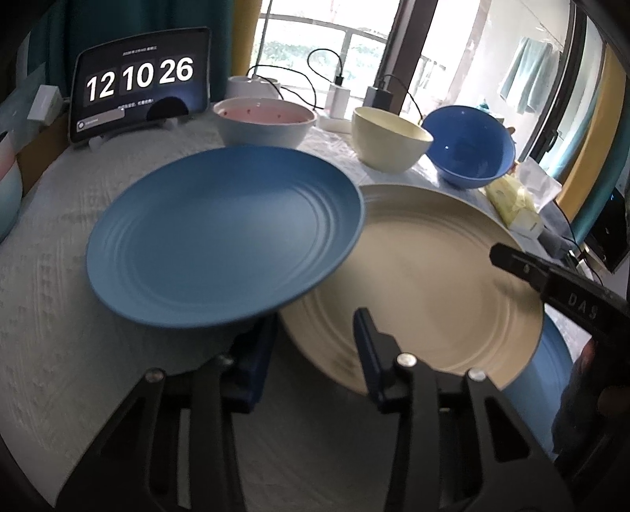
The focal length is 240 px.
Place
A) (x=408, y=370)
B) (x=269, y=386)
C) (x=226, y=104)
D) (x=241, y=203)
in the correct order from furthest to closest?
(x=226, y=104) → (x=241, y=203) → (x=269, y=386) → (x=408, y=370)

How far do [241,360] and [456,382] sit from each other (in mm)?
80

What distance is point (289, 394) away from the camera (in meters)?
0.115

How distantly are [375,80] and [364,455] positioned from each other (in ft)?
2.348

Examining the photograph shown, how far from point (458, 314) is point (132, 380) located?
0.213m

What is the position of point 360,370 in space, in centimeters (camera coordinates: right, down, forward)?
(2.3, 5.7, 10.7)

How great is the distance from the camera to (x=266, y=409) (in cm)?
10.6

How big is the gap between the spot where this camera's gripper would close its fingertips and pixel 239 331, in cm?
4.4

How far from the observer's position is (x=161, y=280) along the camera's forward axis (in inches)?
5.38

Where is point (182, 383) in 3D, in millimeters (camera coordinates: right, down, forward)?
(-46, 46, 68)

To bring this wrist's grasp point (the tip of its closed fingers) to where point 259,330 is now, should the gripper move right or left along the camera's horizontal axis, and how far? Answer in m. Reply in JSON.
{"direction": "left", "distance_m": 0.023}

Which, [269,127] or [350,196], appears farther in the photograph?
[269,127]

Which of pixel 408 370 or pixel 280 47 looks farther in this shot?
pixel 280 47

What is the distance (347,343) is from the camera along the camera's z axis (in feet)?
0.423

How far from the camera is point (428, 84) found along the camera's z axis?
1.700 meters

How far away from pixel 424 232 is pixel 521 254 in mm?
93

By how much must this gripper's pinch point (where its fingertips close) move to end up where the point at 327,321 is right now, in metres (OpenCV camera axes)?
(0.009, 0.004, 0.007)

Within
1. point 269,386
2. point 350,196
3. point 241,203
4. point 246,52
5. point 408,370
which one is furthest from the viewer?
point 246,52

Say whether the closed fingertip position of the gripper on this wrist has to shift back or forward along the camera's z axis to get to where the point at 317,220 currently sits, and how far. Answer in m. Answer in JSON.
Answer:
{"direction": "forward", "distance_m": 0.046}

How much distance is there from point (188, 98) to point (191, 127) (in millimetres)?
58

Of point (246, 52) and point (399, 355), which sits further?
point (246, 52)

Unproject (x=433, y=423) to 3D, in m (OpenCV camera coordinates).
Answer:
(0.033, 0.047, 0.048)

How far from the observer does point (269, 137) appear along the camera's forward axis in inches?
8.56

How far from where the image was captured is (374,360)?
0.083m

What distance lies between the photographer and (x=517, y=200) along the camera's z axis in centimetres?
28.6

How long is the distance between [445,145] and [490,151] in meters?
0.086

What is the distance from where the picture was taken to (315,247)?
0.161 meters
